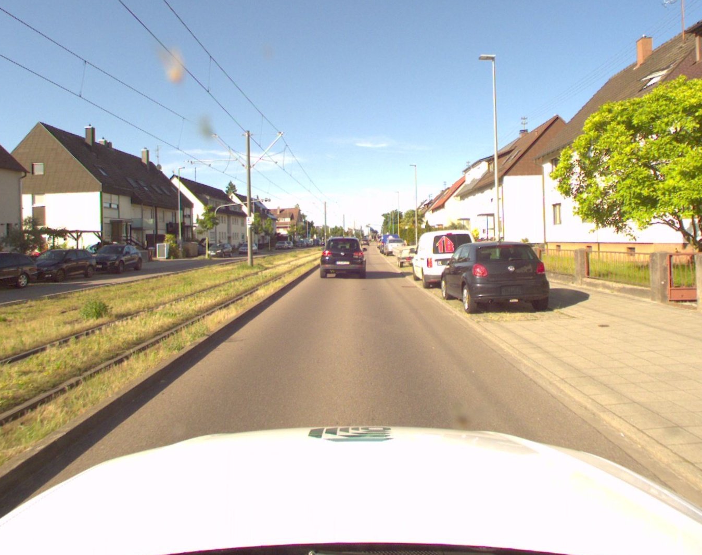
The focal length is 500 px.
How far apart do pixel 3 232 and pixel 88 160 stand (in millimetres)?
17310

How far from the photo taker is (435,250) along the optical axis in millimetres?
15597

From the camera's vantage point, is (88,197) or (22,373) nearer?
(22,373)

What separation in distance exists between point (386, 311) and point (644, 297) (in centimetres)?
537

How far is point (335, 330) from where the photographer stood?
8769 millimetres

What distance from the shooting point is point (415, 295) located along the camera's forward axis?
1445 cm

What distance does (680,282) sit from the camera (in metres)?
11.3

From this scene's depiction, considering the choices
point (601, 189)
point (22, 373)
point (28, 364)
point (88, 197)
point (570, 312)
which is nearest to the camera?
point (22, 373)

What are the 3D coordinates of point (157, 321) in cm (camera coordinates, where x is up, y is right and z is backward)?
(-80, -367, -961)

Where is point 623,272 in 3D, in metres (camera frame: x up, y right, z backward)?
(0.18, 7.37, -13.84)

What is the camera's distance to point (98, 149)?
53.0 m

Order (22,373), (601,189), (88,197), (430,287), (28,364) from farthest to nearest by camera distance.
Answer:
(88,197) → (430,287) → (601,189) → (28,364) → (22,373)

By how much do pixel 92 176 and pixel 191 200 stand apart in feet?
97.5

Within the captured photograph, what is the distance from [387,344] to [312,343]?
1.13m

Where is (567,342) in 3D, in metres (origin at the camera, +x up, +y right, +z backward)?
(-0.88, 3.03, -7.25)

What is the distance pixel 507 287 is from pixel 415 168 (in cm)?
4141

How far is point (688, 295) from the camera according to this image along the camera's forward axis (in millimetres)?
9983

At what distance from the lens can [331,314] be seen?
1060 centimetres

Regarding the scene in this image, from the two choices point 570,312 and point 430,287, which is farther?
point 430,287

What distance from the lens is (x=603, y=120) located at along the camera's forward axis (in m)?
11.9

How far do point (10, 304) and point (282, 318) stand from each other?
31.4 ft

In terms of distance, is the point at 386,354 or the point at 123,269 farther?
the point at 123,269

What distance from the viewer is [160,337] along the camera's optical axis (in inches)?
327
